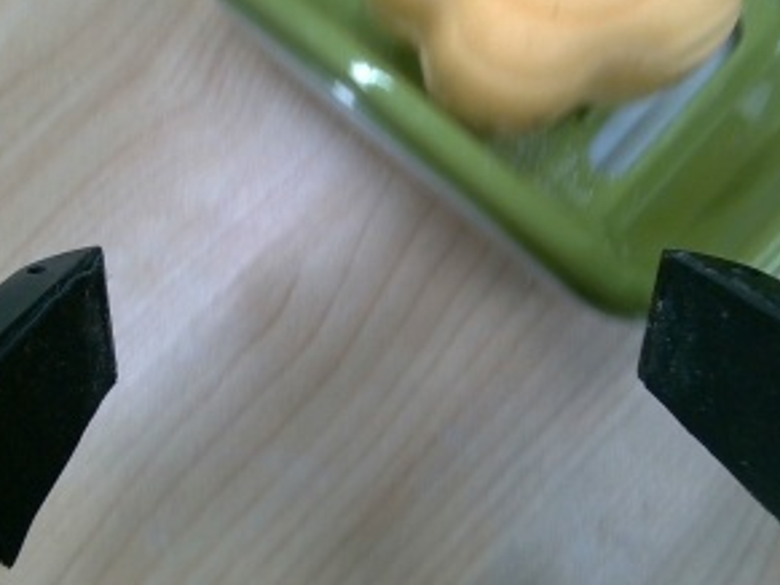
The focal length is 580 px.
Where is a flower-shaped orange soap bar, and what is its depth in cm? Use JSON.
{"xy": [556, 28], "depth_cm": 9.3}
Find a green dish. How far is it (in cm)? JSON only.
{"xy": [725, 183], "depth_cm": 11.2}
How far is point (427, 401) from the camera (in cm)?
13.9
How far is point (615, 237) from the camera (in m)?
0.12
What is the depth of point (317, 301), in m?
0.14
